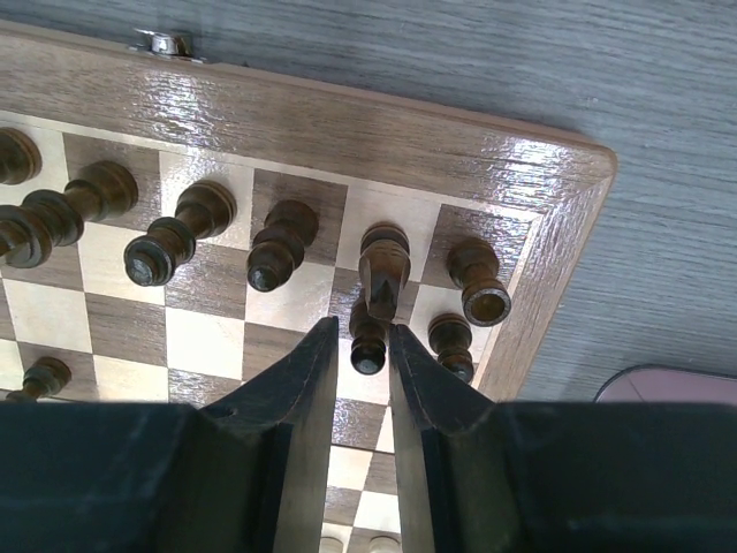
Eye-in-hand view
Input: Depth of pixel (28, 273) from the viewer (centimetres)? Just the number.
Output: 16.5
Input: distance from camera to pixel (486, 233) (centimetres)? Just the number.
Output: 15.1
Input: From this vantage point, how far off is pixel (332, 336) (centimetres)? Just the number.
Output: 13.0
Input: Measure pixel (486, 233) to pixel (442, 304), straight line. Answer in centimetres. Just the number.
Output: 3.1
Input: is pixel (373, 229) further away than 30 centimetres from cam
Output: no
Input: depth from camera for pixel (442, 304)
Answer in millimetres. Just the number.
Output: 164
